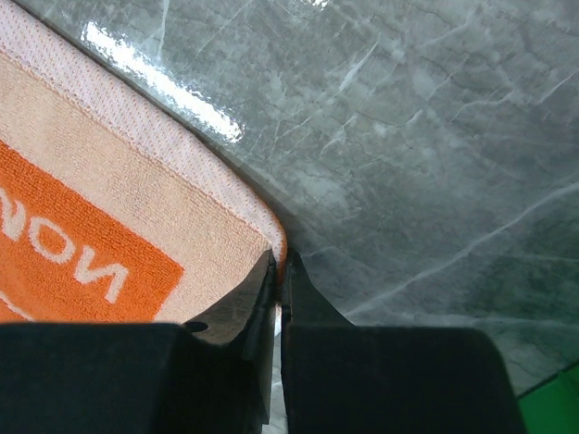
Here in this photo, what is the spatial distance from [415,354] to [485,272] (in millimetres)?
120

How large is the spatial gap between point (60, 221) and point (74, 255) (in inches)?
0.68

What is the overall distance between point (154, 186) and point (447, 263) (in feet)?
0.386

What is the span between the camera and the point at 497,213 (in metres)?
0.124

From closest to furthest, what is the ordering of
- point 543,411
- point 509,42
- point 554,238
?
point 509,42 → point 554,238 → point 543,411

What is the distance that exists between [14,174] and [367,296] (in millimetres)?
159

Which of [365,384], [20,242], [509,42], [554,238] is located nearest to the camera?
[365,384]

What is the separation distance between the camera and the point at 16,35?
0.428 feet

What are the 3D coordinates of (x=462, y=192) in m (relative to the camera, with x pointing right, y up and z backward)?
(0.059, 0.009, -0.123)

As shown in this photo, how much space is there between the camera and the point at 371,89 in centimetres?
11.5

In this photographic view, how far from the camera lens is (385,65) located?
0.111m

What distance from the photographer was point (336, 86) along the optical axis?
11.7cm

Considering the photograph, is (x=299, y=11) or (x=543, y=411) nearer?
(x=299, y=11)

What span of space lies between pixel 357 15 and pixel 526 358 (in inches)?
5.79

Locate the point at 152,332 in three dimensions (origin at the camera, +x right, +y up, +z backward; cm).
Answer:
(-1.3, -1.1, -3.4)

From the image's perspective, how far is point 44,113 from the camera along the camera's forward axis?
141 millimetres

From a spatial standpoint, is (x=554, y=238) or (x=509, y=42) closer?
(x=509, y=42)

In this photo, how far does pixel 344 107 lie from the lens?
12.0 cm

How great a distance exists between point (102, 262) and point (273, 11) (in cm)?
12.9

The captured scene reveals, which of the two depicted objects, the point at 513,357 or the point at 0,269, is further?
the point at 0,269

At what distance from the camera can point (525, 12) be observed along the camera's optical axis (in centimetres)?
9.8

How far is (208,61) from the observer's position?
0.122 meters

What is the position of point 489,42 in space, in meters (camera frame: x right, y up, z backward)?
(0.058, 0.051, -0.103)
